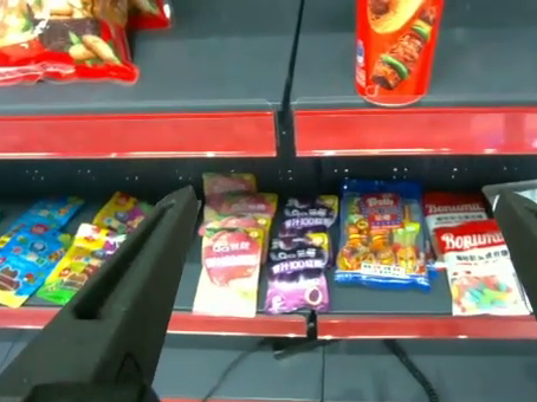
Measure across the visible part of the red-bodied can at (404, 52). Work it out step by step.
Real span ≈ 6.0 cm
Endpoints: (356, 51), (432, 53)
Span in the image = √((432 − 356)² + (53 − 51)²) = 76 px
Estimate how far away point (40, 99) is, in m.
0.36
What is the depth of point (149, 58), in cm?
41.0
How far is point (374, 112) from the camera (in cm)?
32.6
